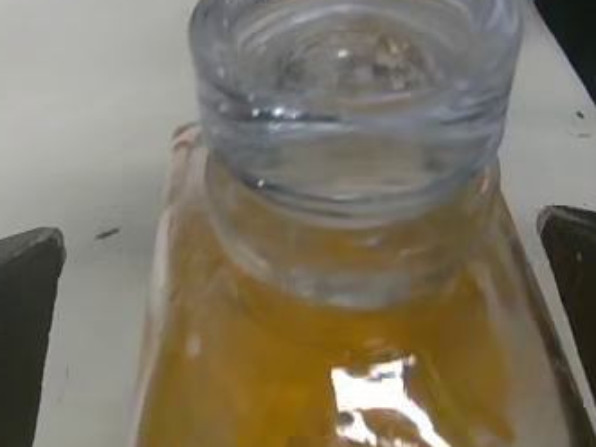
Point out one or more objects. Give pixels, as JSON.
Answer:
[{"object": "bottle", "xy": [355, 355]}]

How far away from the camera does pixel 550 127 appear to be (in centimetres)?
24.7

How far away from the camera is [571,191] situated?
22.3 cm

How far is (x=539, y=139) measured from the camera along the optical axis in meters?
0.242

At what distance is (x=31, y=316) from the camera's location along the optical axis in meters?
0.085
